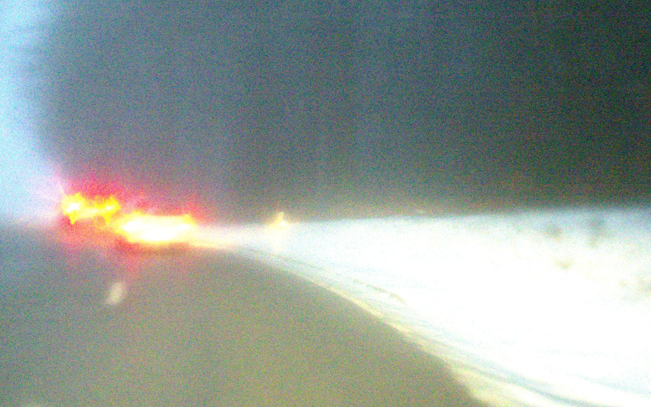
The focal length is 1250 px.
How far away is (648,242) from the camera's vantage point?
51.9ft

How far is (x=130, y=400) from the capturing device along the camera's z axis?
28.6ft

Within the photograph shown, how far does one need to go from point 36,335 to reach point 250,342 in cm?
213

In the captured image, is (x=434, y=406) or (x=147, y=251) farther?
(x=147, y=251)

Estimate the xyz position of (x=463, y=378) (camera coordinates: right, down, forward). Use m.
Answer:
(1.10, 1.37, 9.88)

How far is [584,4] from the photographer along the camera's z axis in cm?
2317

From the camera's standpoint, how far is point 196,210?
2974cm

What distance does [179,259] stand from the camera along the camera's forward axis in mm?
29080

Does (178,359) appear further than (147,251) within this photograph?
No

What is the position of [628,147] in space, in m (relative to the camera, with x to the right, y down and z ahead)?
(5.02, -0.92, 20.69)

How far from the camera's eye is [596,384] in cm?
977

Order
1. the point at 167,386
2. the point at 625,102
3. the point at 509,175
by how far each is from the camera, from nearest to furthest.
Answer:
1. the point at 167,386
2. the point at 625,102
3. the point at 509,175

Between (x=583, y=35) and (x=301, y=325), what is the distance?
1210 centimetres

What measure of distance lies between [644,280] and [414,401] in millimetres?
6478

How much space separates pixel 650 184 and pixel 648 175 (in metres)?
0.23

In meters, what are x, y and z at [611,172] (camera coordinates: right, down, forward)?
(4.77, -0.52, 20.82)

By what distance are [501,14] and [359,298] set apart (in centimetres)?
1246

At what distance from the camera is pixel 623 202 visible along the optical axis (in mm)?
19916

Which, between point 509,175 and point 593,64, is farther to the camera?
point 509,175

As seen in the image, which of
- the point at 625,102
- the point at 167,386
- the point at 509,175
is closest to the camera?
the point at 167,386

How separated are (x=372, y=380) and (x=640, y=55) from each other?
37.7 ft

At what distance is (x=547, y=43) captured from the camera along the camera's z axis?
77.7 feet

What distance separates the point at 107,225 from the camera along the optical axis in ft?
149
